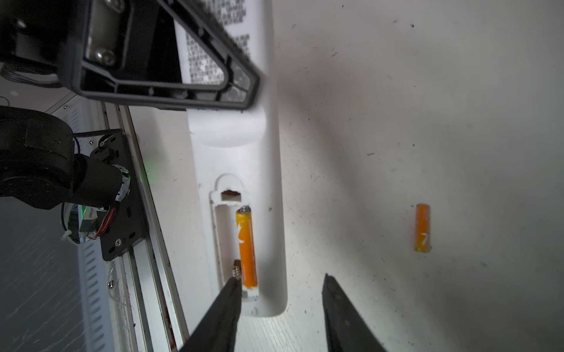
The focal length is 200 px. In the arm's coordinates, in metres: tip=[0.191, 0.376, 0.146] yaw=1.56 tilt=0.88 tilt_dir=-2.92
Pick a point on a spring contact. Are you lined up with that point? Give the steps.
Spring contact: pixel (236, 267)
Where the gripper would land, going straight down: (288, 281)
Gap right in the image ≈ -0.030 m
Gap up in the image ≈ 0.007 m
Image right, in the arm's axes = (cos(yaw), sin(yaw)) = (cos(1.56), sin(1.56)) = (0.011, 1.000)
Image up, in the arm's axes = (-sin(yaw), cos(yaw)) = (-1.000, 0.011)
Move = gap right × image right + gap up × image up = -0.030 × (0.011, 1.000) + 0.007 × (-1.000, 0.011) = (-0.007, -0.030) m
Target = tip + move = (0.191, 0.376) + (-0.007, -0.030) = (0.184, 0.346) m
Distance to move = √((-0.007)² + (-0.030)²) = 0.031 m
Lined up (within 0.02 m)? 0.031 ≥ 0.02, so no
